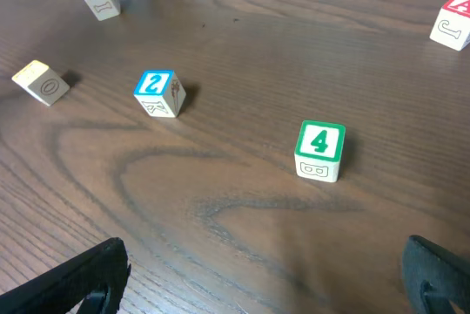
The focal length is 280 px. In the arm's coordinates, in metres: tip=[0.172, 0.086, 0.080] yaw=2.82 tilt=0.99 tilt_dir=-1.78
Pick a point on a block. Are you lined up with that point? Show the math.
Block: at (318, 153)
Going straight down, the gripper lands at: (286, 291)
Error right in the image: about 0.027 m
Error up in the image: about 0.077 m
Image right, in the arm's axes = (cos(yaw), sin(yaw)) = (cos(2.82), sin(2.82)) = (-0.949, 0.316)
Image up, in the arm's axes = (-sin(yaw), cos(yaw)) = (-0.316, -0.949)
Move = error right * image right + error up * image up = 0.027 * (-0.949, 0.316) + 0.077 * (-0.316, -0.949) = (-0.050, -0.065) m
Target = tip + move = (0.172, 0.086) + (-0.050, -0.065) = (0.122, 0.021) m
Distance to move = sqrt((-0.050)^2 + (-0.065)^2) = 0.082 m
Lined up (within 0.02 m)? 0.082 >= 0.02, so no
